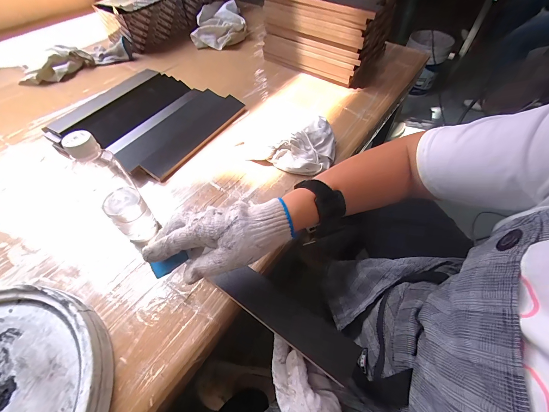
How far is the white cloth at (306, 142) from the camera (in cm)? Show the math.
Opposite edges: (269, 162), (330, 124)
True size ≈ 14.3 cm
Size in pixels = √((330 − 269)² + (162 − 124)²) = 72 px
Focal length ≈ 260 px
Depth = focal length × true size ÷ size in pixels = 260 × 14.3 ÷ 72 = 51.6 cm
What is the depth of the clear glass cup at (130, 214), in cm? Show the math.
Opposite edges: (112, 191), (149, 241)
True size ≈ 9.9 cm
Size in pixels = √((149 − 112)² + (241 − 191)²) = 62 px
Depth = focal length × true size ÷ size in pixels = 260 × 9.9 ÷ 62 = 41.5 cm
